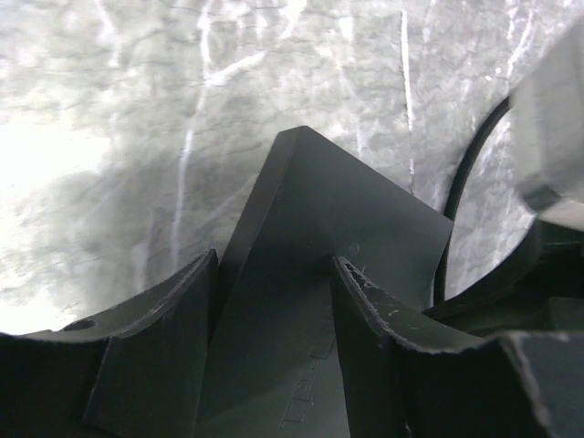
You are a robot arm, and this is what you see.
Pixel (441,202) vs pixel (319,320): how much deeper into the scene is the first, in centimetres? 6.3 cm
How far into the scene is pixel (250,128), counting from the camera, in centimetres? 15.7 cm
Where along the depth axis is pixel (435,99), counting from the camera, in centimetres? 20.4 cm
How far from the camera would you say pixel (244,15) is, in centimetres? 15.1 cm
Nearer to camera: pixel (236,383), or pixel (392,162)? pixel (236,383)
